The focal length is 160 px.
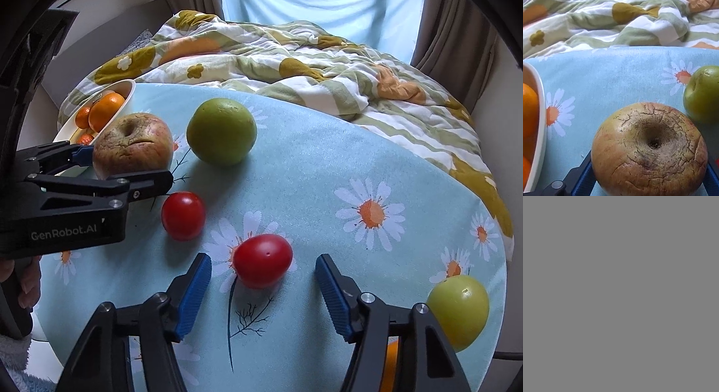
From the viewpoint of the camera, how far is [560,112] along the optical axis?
0.17 m

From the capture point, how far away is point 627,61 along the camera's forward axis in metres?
0.19

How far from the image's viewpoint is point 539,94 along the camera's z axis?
136mm

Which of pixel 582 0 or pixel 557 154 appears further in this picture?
pixel 582 0

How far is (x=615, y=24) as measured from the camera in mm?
537

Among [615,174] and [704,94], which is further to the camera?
[704,94]

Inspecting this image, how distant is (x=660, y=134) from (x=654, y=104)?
0.070 feet

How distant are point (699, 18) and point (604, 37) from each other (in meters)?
0.39

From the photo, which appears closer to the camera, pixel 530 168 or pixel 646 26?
pixel 530 168

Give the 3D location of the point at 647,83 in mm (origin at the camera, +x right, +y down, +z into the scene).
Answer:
(27, -16, 171)

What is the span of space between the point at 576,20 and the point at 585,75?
18.06 inches

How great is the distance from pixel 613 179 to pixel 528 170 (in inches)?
3.54

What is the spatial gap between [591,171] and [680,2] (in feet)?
2.09

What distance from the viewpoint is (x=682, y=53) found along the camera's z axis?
0.19 meters

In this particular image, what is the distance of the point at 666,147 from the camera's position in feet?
0.26

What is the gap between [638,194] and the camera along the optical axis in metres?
0.07

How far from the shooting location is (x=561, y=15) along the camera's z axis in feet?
1.78

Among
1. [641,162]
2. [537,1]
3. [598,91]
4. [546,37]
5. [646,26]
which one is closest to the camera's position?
[641,162]

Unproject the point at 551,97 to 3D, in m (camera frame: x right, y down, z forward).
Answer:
(-0.082, -0.002, 0.178)

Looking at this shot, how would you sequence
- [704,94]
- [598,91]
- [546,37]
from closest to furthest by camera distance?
[704,94] < [598,91] < [546,37]

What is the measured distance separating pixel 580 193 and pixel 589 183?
1.4 centimetres

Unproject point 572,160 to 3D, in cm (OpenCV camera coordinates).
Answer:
(-4.7, 5.6, 13.8)

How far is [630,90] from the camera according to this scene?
0.555 feet
